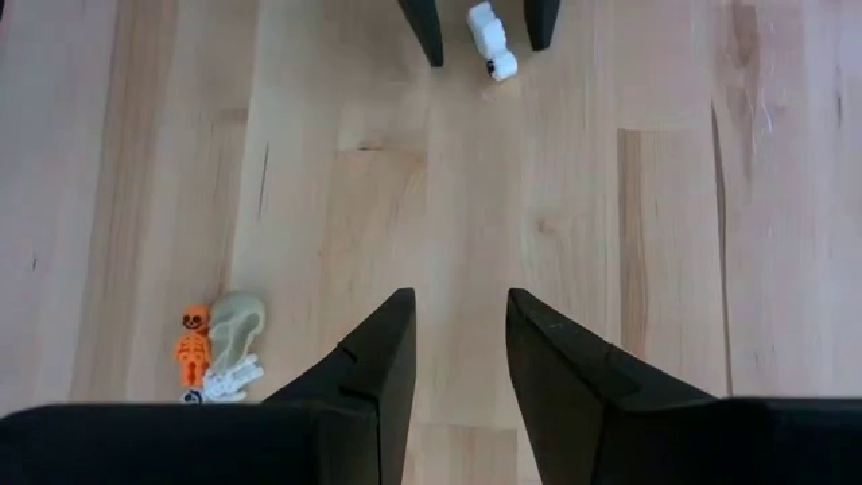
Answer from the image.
L/R offset from the gripper to the white trinket at (232, 379): 92 millimeters to the left.
remaining TCP advance to the white trinket at (232, 379): 55 millimeters.
Up/down to aim the jaws at the white trinket at (232, 379) (camera frame): Down.
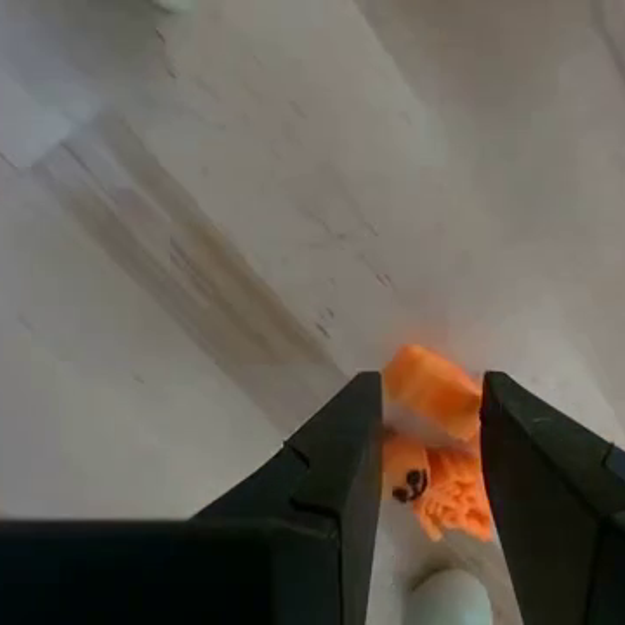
L/R offset from the gripper to the orange trinket at (427, 408): 3 millimeters to the left.
remaining TCP advance to the orange trinket at (427, 408): 6 millimeters.
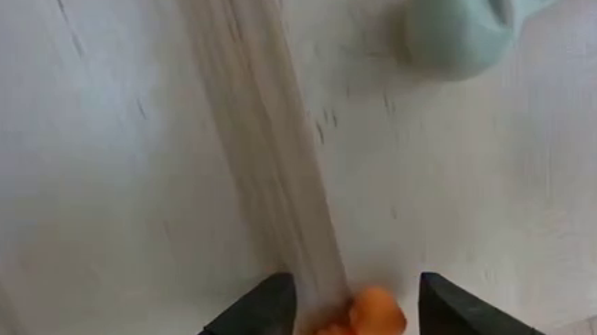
L/R offset from the gripper to the grey-tan trinket at (476, 24): 15 millimeters to the right.
